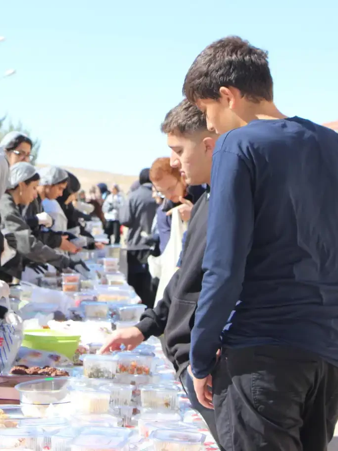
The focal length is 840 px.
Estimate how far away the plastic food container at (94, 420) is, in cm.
245.3
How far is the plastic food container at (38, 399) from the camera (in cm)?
275.0
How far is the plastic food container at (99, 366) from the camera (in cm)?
313.1
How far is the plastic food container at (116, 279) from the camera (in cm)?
690.2
